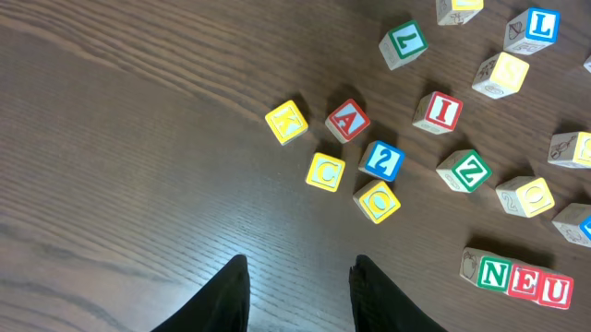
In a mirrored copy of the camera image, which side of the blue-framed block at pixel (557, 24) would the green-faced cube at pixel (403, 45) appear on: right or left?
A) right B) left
A
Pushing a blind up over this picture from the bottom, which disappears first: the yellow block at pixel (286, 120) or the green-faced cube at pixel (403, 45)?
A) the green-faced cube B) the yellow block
B
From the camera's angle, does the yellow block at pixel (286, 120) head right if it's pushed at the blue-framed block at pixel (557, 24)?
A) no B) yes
B
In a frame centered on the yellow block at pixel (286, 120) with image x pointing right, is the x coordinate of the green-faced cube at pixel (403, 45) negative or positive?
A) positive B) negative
A
